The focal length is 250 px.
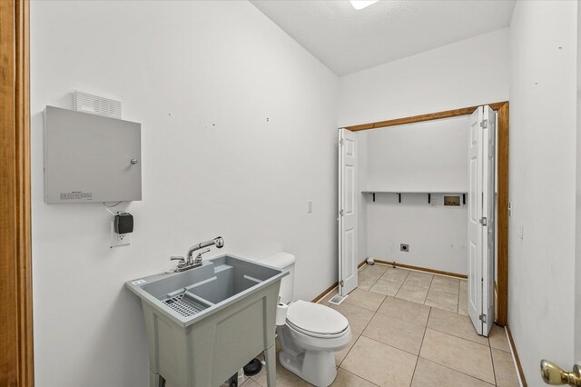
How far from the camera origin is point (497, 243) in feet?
7.57

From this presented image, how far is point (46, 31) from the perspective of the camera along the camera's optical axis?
101 centimetres

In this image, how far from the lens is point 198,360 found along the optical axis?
3.34 feet

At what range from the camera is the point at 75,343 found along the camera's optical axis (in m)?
1.10

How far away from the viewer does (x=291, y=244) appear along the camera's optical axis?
241 centimetres

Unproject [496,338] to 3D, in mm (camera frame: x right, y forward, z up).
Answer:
(1780, 2154, -1253)

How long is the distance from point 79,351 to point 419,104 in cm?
328

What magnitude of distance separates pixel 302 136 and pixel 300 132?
0.05 metres

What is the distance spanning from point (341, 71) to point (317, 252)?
222 cm

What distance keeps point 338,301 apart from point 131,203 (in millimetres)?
2381

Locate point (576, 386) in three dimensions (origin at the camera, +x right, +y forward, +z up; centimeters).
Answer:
(56, 49, -38)

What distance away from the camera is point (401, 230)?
4.01 meters

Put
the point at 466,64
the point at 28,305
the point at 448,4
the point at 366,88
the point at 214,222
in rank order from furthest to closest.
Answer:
the point at 366,88, the point at 466,64, the point at 448,4, the point at 214,222, the point at 28,305

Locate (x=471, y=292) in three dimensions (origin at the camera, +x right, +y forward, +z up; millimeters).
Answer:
(1741, 2393, -956)

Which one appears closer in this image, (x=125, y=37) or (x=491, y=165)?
(x=125, y=37)

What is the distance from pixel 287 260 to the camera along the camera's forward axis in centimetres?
208

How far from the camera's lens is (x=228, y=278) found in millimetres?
1639

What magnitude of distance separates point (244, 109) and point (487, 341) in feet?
9.15

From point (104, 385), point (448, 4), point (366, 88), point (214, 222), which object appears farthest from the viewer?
point (366, 88)

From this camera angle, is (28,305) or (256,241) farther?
(256,241)

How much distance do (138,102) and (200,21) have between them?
710 millimetres

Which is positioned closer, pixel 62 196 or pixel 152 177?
pixel 62 196

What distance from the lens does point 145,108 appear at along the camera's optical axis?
132cm
